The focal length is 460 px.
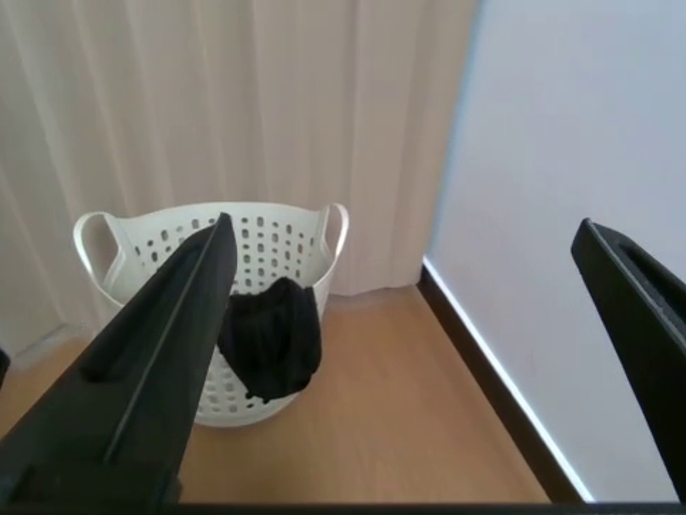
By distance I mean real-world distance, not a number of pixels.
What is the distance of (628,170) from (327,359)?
742 mm

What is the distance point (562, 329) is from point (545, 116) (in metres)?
0.360

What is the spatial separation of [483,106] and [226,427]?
82.3cm

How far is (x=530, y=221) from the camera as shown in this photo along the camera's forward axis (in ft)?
2.668

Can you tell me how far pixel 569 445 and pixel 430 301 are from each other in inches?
20.83

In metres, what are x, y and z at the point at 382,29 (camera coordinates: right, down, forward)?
(0.072, -0.417, 0.842)

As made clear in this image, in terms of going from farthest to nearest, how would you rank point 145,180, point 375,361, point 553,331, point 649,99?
point 375,361
point 145,180
point 553,331
point 649,99

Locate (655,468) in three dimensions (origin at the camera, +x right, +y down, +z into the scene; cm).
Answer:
(43.9, 29.7, 61.7)

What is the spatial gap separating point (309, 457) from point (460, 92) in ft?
2.651

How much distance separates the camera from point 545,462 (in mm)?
841

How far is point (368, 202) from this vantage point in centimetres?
107.5

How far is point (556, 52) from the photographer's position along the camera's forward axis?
2.296 feet

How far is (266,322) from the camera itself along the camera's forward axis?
72.7cm

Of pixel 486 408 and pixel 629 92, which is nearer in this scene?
pixel 629 92

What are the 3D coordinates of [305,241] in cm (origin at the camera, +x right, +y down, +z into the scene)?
(-8.2, -3.5, 100.9)

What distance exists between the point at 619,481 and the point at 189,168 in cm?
93.6

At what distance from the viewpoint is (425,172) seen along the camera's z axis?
106.8cm

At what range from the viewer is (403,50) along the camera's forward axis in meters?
0.882

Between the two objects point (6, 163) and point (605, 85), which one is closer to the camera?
point (605, 85)

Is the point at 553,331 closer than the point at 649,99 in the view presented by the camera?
No

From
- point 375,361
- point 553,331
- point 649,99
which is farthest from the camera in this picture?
point 375,361

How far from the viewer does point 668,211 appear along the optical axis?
1.813 ft

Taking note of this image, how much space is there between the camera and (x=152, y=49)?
2.546 feet
